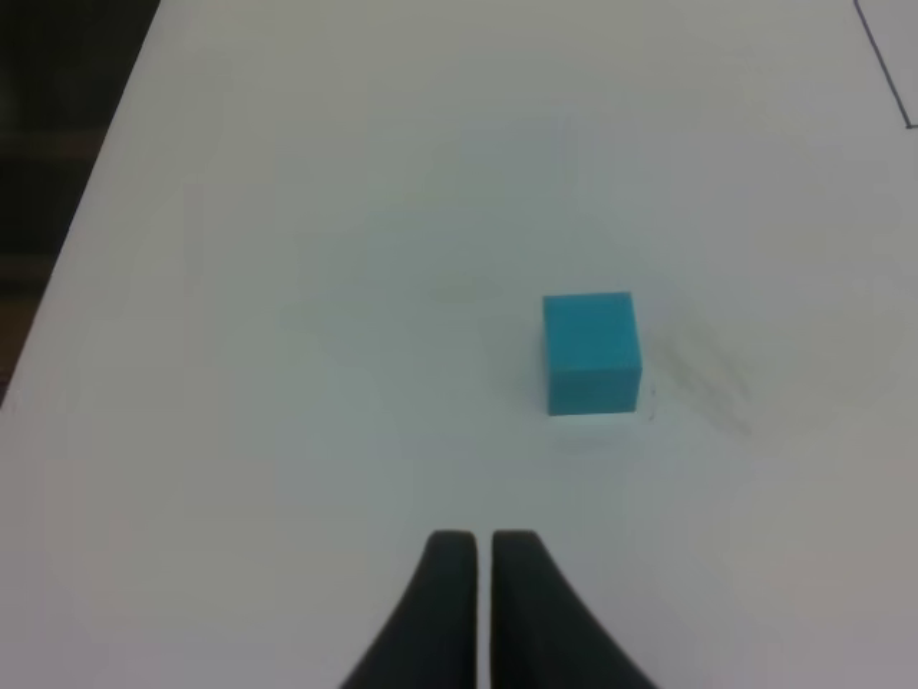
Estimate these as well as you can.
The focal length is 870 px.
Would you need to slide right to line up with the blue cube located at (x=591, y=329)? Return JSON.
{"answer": true}
